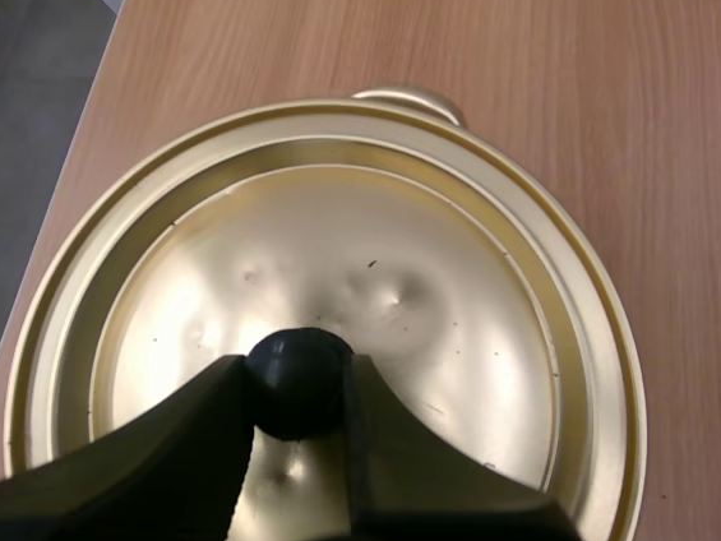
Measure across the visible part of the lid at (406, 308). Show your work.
Real size ≈ 16.3 cm
Edge pixels: (55, 260), (631, 339)
Apparent size = sqrt((631 - 55)^2 + (339 - 260)^2) = 581 px
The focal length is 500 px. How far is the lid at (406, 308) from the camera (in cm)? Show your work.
Distance = focal length * real size / apparent size = 500 * 16.3 / 581 = 14.0 cm
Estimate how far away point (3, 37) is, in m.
1.450
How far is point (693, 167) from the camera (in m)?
0.232
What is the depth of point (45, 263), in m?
0.294
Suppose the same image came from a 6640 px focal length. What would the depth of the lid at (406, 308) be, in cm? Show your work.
Distance = focal length * real size / apparent size = 6640 * 16.3 / 581 = 186.3 cm
